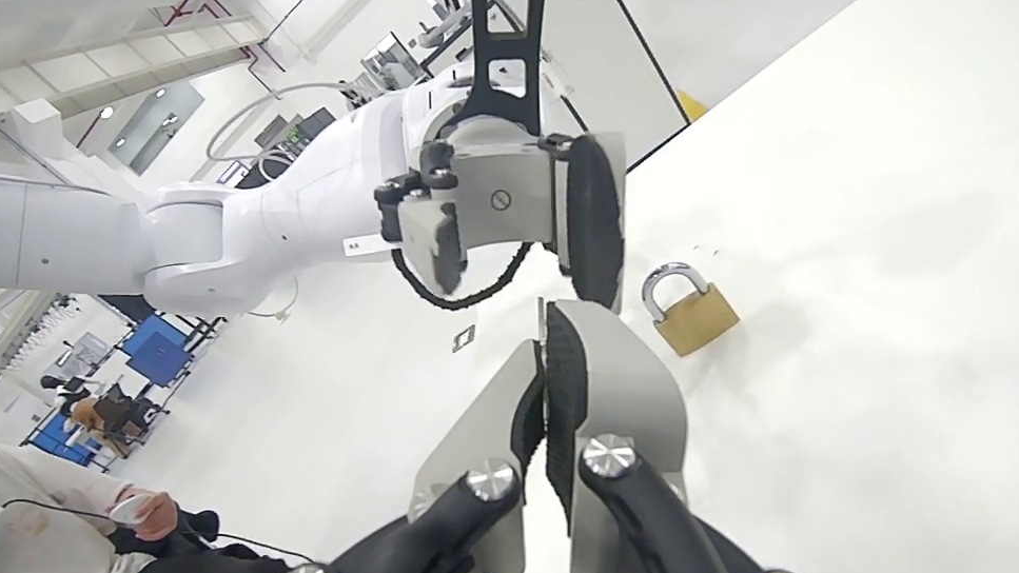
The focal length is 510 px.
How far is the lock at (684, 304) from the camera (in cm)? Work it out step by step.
Actual span ~ 4.2 cm
Opposite edges: (655, 326), (712, 284)
Span in pixels = sqrt((712 - 655)**2 + (326 - 284)**2) = 71 px
Depth = focal length * actual span / span in pixels = 510 * 4.2 / 71 = 30.2 cm
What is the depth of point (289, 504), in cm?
239.3
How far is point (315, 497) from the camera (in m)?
2.27
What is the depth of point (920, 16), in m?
0.39
